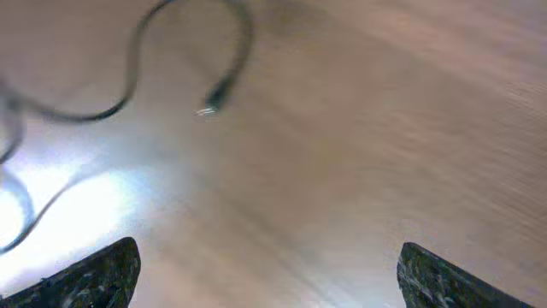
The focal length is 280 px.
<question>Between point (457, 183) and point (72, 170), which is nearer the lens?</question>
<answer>point (457, 183)</answer>
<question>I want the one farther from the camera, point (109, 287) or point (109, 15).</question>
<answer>point (109, 15)</answer>
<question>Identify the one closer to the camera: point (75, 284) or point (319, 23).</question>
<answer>point (75, 284)</answer>
